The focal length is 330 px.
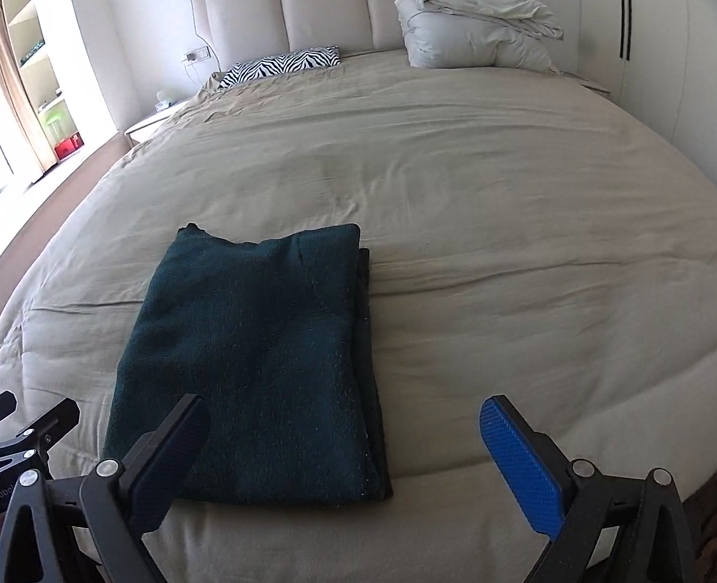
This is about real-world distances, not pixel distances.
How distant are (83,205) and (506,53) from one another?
1.580m

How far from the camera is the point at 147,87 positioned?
1659 mm

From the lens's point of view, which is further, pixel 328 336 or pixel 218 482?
pixel 328 336

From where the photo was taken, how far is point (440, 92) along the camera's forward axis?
859 millimetres

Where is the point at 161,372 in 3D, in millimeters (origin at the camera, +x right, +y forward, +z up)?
(-184, 263, -75)

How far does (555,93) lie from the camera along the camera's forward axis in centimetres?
89.1

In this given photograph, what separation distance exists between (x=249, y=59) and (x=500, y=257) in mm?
1906

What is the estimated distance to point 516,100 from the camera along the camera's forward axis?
818 mm

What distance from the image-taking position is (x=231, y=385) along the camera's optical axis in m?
0.259

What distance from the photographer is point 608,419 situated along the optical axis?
23.5cm

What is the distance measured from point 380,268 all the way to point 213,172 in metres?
0.465

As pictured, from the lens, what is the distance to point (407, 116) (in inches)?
28.90

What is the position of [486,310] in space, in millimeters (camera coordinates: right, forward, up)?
(138, 337, -19)

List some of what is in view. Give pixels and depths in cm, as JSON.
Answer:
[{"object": "beige bed", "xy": [514, 227], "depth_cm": 43.1}, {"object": "folded dark-green knitted garment", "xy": [258, 360], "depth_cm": 27.5}]

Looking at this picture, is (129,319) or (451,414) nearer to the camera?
(451,414)

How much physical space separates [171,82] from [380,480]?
251.6cm

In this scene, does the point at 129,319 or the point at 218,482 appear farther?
the point at 129,319

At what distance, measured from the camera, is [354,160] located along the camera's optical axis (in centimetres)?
57.5
